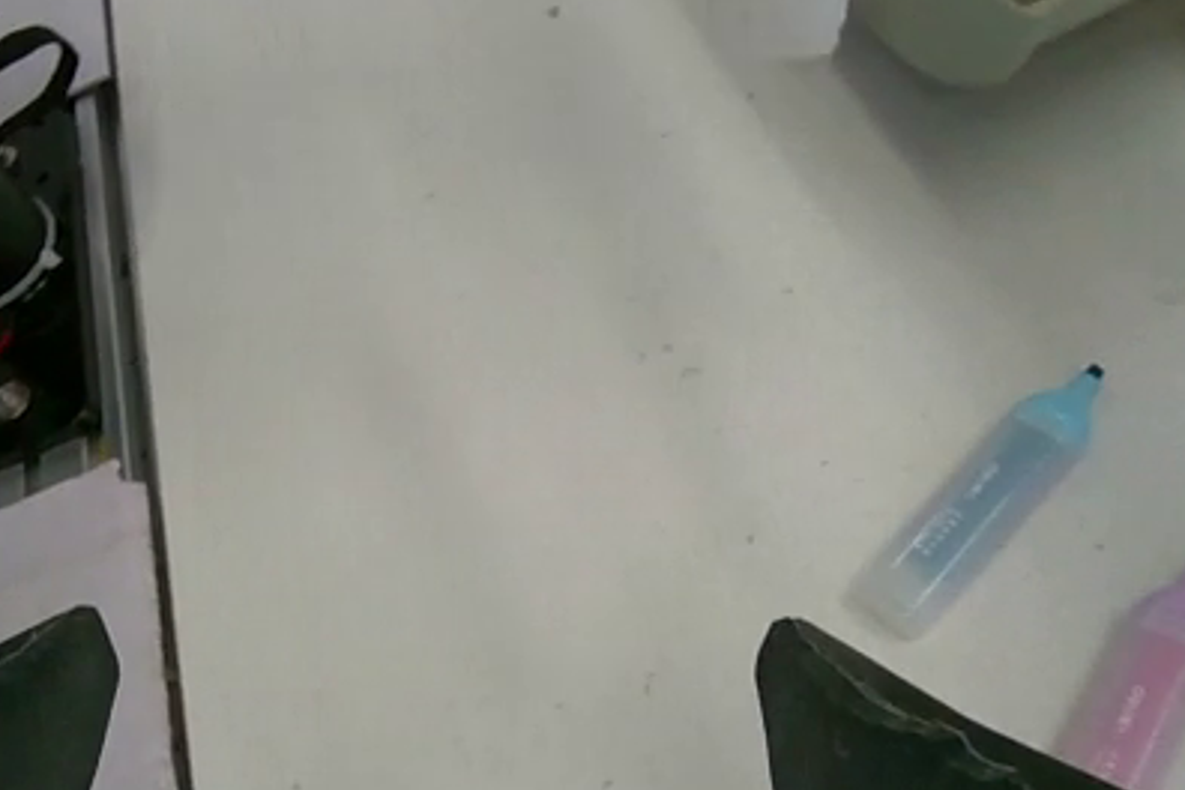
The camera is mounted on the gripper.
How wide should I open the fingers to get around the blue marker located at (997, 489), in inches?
My estimate is 0.9 in.
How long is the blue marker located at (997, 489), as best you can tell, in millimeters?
I make the blue marker located at (997, 489) about 102 mm.
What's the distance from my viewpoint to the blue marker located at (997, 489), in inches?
Its depth is about 13.5 in.
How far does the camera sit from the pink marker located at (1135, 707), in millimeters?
Roughly 306 mm.
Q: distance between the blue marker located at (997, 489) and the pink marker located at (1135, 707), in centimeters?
Looks like 7.2 cm.
